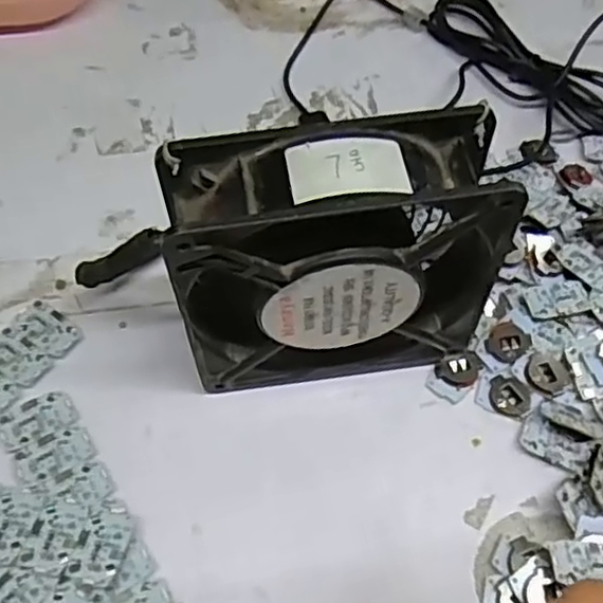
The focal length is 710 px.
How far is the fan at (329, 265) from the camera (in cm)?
28.2
